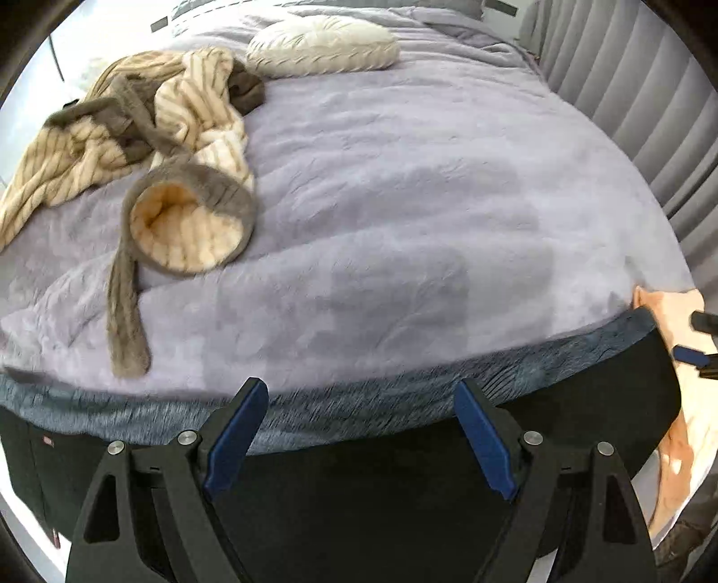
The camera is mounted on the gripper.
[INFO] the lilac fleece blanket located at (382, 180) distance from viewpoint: 26.0 centimeters
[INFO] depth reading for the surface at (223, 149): 24.9 centimeters
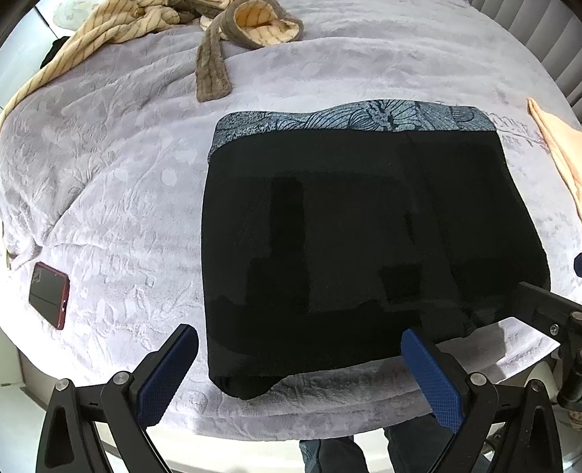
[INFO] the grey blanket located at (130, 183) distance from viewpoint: 23.5 centimeters
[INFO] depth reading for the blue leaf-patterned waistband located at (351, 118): 17.4 centimeters
